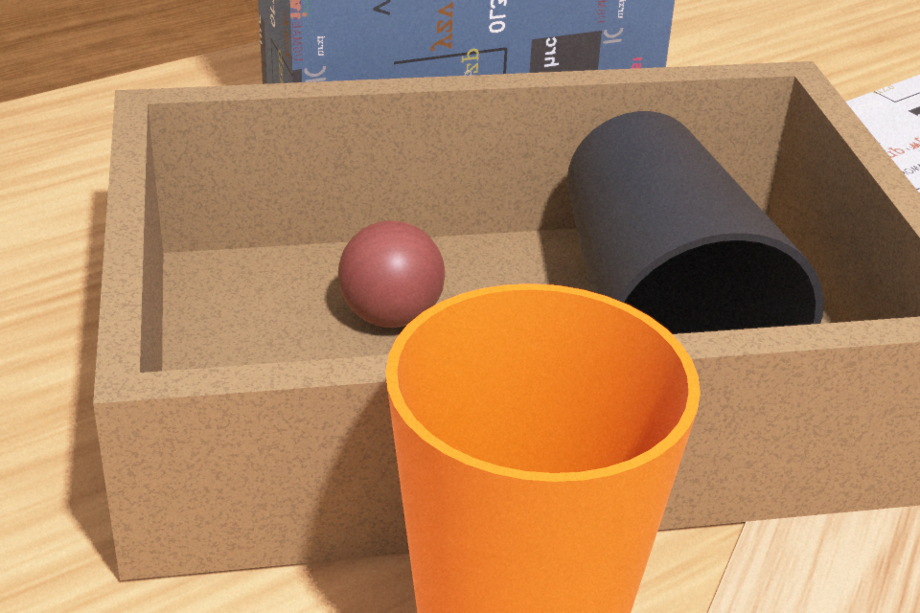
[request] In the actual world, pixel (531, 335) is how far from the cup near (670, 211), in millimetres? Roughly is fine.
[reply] 115
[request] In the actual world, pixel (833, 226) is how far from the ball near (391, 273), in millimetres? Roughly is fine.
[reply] 184
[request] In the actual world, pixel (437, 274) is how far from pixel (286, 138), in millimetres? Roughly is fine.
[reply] 91
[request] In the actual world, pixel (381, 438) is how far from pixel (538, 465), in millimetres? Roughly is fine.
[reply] 50
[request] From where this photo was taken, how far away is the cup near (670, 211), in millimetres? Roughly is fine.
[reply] 506
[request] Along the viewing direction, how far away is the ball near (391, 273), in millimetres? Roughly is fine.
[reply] 543
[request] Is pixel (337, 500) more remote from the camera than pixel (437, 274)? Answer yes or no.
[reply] no
